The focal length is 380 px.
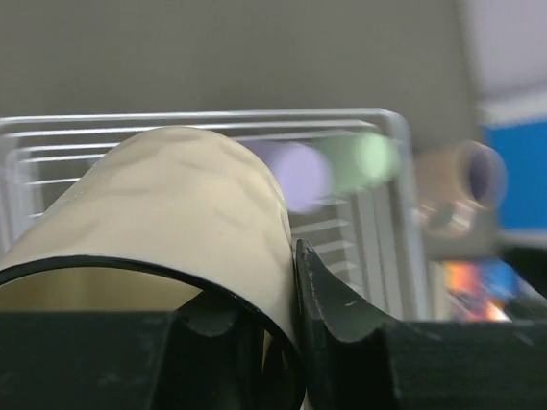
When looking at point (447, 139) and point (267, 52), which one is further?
point (447, 139)

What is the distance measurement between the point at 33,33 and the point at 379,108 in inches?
18.13

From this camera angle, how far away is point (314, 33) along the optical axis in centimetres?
53.7

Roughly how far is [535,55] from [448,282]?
1.377ft

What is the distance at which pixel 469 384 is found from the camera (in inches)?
1.17

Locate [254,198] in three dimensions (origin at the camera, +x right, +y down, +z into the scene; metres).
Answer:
(-0.006, -0.002, 0.118)

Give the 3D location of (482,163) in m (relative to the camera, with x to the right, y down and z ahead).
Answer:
(0.297, -0.059, 0.526)

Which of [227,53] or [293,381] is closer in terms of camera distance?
[293,381]

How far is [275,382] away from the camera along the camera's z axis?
0.11m

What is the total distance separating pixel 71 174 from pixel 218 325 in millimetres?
372

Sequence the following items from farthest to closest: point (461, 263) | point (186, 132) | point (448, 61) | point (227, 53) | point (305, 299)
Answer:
point (448, 61), point (461, 263), point (227, 53), point (186, 132), point (305, 299)

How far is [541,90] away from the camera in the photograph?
0.61m

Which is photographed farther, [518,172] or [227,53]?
[518,172]

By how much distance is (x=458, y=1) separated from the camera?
2.308 ft

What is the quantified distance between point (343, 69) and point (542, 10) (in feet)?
1.21

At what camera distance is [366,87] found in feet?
1.90

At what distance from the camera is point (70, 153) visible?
15.04 inches

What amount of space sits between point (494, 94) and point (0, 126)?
2.440ft

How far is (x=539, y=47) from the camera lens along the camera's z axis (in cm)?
62.2

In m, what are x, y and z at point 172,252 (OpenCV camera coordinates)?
(-0.022, 0.010, 0.084)

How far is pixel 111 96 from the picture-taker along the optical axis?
0.40 meters

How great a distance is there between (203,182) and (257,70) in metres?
0.42

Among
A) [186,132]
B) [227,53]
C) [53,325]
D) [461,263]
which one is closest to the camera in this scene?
[53,325]
